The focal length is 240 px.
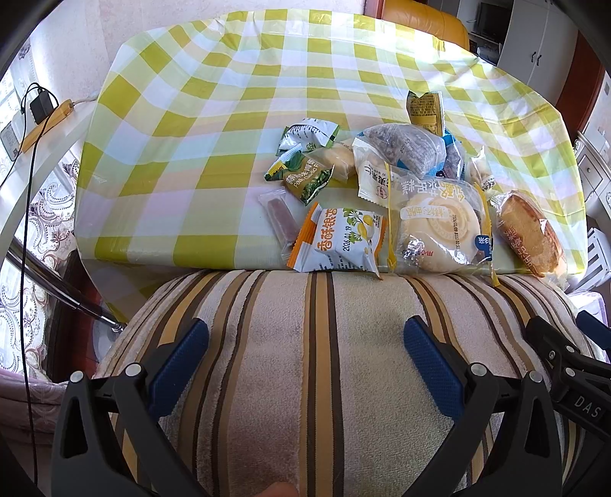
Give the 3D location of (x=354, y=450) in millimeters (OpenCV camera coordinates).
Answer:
(17, 71, 62)

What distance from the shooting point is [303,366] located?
0.095 meters

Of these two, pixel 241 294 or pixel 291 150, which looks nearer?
pixel 241 294

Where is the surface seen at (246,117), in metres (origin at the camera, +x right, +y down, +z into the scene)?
(-0.086, -0.194, 0.288)

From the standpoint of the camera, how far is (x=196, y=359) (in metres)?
0.091

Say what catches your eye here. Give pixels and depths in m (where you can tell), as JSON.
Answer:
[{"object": "orange-and-white packet", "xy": [340, 241], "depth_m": 0.153}, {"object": "clear-wrapped reddish bar", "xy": [279, 218]}, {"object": "clear wrapper", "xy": [439, 229]}, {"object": "yellow packet", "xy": [426, 109], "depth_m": 0.179}, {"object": "striped cushion", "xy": [306, 363], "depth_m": 0.096}]

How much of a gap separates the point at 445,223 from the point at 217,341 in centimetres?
16.8

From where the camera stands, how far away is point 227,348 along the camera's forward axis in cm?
10.4

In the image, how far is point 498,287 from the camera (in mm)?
145

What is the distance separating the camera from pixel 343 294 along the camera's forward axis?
13.3 centimetres

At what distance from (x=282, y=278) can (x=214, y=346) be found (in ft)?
0.207

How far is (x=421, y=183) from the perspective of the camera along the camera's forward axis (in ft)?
0.536

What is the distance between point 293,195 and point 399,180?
95 mm

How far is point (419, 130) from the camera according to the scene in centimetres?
18.4

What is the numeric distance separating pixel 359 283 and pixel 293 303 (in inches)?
1.72

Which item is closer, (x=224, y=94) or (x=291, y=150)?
(x=291, y=150)

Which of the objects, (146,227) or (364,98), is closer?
(146,227)

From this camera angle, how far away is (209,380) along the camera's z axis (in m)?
0.088
